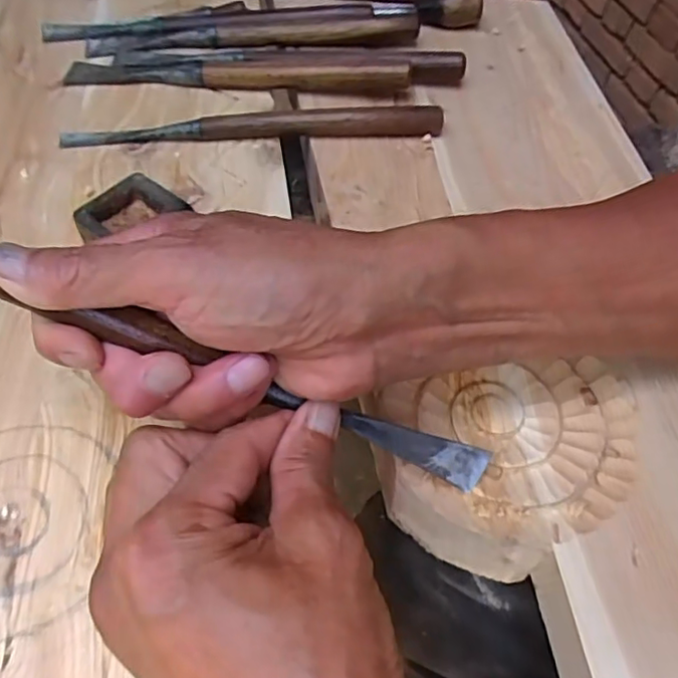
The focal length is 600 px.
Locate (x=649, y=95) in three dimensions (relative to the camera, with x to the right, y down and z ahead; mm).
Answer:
(763, -598, 1486)

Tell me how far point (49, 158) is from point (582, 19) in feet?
5.56

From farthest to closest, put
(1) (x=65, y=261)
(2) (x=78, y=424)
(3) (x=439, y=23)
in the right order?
(3) (x=439, y=23)
(2) (x=78, y=424)
(1) (x=65, y=261)

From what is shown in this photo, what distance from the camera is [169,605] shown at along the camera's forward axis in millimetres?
165

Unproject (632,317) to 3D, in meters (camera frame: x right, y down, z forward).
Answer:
(0.121, -0.009, 0.250)

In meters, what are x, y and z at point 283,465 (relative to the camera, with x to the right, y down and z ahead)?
(-0.020, 0.046, 0.218)

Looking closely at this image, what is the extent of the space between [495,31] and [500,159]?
6.26 inches

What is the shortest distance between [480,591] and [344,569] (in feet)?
0.51

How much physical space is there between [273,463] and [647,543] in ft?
0.52

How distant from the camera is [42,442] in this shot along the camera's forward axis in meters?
0.28

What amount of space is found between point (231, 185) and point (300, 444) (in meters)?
0.21

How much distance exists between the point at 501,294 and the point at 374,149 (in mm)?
208

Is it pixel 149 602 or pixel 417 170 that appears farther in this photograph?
pixel 417 170

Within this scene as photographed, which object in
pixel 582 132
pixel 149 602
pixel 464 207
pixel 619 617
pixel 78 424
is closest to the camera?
pixel 149 602

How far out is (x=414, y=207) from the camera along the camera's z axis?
0.37 metres

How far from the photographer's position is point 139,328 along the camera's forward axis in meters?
0.22

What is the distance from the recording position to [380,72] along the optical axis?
0.41m

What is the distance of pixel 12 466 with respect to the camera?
0.27 m

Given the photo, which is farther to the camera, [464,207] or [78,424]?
[464,207]

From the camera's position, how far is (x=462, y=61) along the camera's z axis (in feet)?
1.41

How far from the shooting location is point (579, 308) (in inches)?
9.48

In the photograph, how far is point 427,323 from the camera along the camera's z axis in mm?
220

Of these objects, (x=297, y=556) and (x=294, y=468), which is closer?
(x=297, y=556)
